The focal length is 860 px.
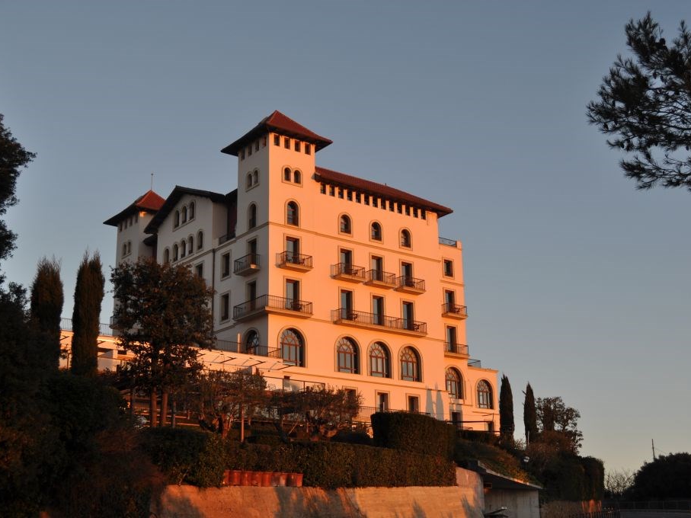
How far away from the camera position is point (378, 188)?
57.3 meters

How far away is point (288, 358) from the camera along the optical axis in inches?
1952

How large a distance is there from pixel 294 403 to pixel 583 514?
1981 centimetres

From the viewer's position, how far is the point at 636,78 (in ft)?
64.7

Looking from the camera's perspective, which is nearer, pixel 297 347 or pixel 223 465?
pixel 223 465

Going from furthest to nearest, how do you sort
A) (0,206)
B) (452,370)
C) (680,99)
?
(452,370)
(0,206)
(680,99)

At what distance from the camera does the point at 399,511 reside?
32938 millimetres

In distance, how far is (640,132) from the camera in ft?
64.7

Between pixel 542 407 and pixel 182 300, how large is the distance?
1776 inches

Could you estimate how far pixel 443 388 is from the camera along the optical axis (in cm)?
5672

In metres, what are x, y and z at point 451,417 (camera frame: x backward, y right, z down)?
(-58.92, 7.23, 10.85)

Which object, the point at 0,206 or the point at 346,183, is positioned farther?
the point at 346,183

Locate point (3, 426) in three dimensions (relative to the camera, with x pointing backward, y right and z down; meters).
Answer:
(-18.03, -7.20, 3.53)

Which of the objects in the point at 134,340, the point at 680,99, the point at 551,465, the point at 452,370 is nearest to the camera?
the point at 680,99

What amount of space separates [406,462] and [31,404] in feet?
61.7

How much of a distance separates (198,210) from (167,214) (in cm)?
397

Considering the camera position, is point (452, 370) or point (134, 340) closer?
point (134, 340)

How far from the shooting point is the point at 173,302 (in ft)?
102

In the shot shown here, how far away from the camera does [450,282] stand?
62642 mm

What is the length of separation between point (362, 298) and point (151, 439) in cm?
3085

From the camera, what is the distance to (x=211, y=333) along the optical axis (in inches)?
1343

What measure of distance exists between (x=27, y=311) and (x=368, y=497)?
14407 millimetres

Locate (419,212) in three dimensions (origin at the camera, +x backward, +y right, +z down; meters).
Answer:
(-59.17, 5.07, -3.21)
